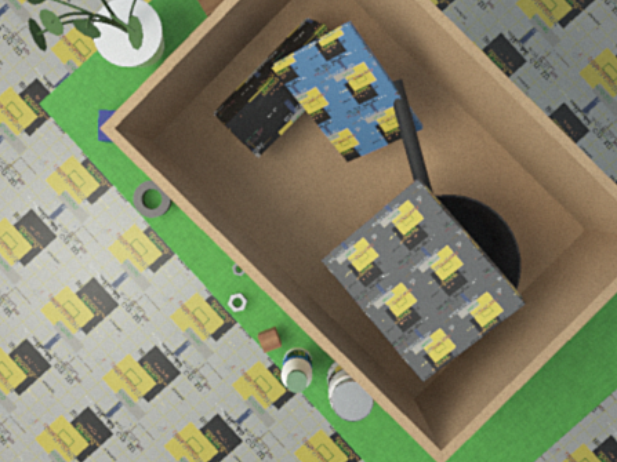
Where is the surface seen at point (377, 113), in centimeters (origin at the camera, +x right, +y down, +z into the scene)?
(9.5, -16.3, 94.9)

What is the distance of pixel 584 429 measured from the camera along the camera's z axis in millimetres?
1925

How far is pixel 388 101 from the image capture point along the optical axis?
3.056 feet

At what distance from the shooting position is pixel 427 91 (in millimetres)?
1064

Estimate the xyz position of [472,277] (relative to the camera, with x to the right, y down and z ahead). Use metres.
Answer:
(0.208, 0.059, 0.882)

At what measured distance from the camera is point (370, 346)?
1087 mm

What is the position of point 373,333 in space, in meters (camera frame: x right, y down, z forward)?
(0.101, 0.159, 1.086)

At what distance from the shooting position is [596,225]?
1.011m

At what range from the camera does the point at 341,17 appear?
1058mm

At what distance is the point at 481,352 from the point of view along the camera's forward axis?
1025mm

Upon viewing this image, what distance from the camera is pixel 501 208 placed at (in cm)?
107.5

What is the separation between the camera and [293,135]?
106.8 centimetres

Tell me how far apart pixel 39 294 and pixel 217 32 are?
127.7cm

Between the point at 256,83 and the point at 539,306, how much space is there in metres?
0.515
